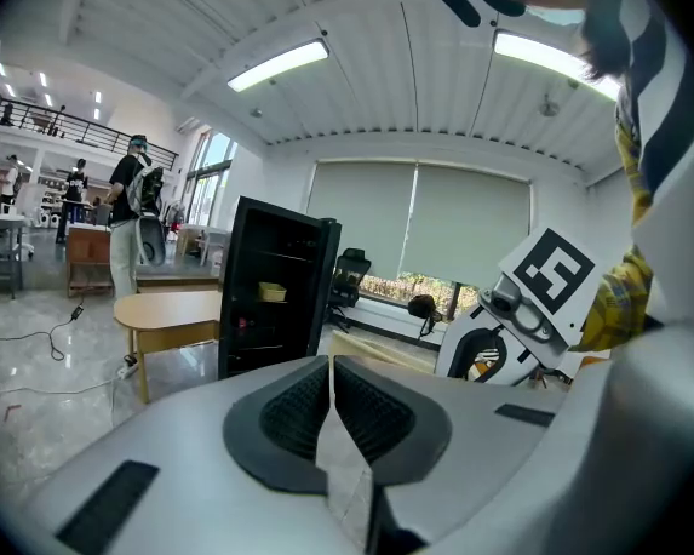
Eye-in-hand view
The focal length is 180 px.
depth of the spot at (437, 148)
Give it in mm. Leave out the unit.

2069

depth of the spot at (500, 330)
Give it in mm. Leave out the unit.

153

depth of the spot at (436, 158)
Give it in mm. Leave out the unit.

2103

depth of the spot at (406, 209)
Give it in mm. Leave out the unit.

2407

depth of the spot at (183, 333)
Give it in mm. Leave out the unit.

685

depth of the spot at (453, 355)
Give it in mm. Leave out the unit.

173

